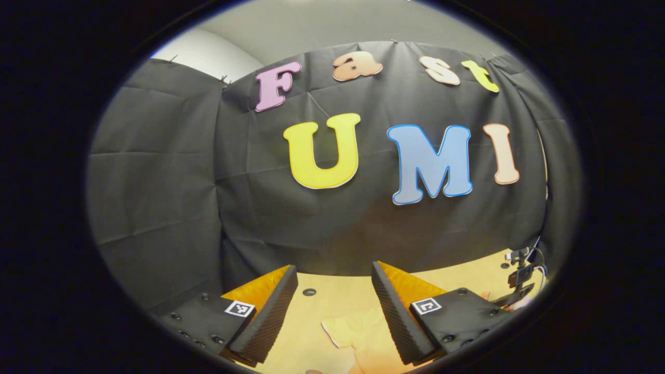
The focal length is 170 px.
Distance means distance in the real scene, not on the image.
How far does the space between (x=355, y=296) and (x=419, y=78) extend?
1.068 metres

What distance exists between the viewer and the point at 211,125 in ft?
2.346

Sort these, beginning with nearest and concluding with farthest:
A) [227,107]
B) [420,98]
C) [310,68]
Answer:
[420,98] → [310,68] → [227,107]

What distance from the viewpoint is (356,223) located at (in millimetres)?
644

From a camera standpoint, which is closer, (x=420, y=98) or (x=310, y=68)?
(x=420, y=98)

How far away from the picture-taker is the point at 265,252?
75.0cm

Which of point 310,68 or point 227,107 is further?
point 227,107

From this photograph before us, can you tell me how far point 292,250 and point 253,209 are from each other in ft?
0.941

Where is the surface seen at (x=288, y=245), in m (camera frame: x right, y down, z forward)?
(-0.205, 0.287, 0.718)

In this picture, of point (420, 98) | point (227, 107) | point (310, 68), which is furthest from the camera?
point (227, 107)

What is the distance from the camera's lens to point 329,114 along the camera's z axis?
62.7 cm

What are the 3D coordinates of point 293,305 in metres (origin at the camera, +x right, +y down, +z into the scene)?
(-0.141, 0.474, 0.461)

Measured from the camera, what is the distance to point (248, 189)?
28.55 inches

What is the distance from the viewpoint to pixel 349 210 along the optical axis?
2.116 ft

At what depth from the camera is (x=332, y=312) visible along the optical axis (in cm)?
42.0

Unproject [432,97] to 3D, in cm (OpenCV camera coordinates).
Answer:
(42.2, -44.6, 49.9)

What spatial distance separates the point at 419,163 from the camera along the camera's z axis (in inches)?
21.77

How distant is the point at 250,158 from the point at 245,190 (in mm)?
180

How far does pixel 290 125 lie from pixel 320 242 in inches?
23.42

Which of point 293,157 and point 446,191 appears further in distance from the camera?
point 293,157

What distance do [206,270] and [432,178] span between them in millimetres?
1190

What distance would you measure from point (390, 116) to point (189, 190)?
100.2 centimetres

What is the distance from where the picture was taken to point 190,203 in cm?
60.5
